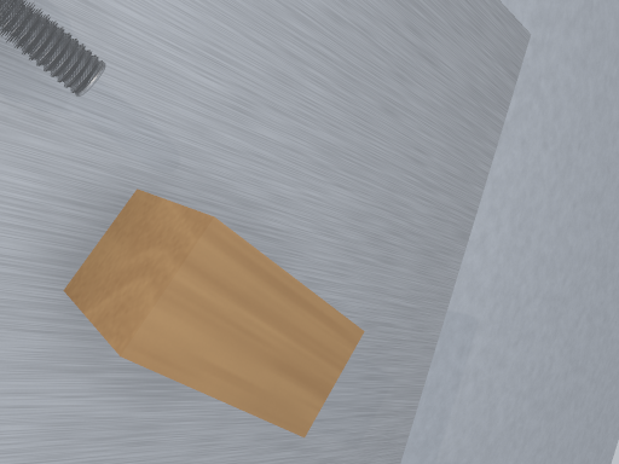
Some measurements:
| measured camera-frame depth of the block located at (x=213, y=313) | 166 millimetres |
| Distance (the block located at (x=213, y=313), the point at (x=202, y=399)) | 109 millimetres |
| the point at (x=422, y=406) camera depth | 1852 millimetres |
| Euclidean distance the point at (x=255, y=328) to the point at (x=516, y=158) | 1959 millimetres |
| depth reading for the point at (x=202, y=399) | 255 millimetres |
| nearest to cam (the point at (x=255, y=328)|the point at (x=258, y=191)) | the point at (x=255, y=328) |
